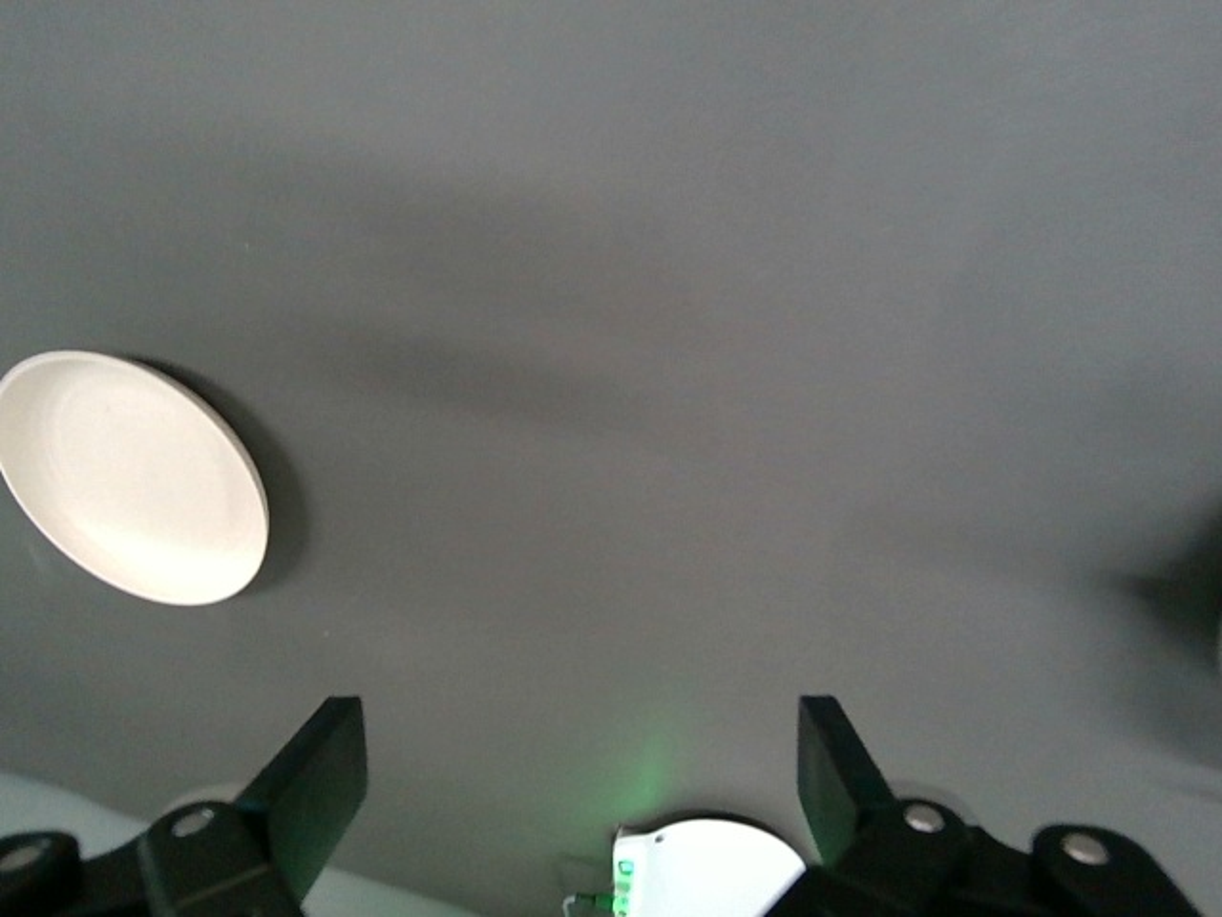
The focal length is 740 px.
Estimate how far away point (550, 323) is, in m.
0.419
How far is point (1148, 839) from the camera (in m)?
0.540
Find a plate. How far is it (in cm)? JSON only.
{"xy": [134, 480], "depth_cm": 52.4}
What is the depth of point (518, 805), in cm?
64.4
